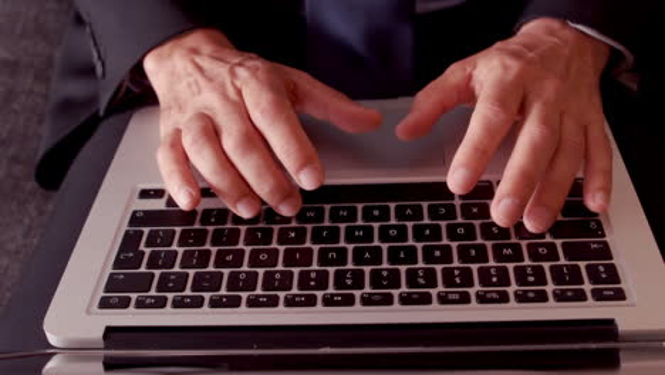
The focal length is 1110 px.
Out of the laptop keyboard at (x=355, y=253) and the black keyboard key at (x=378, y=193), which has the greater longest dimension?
bigger is the laptop keyboard
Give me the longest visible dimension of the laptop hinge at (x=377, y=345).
Estimated 0.259 m.
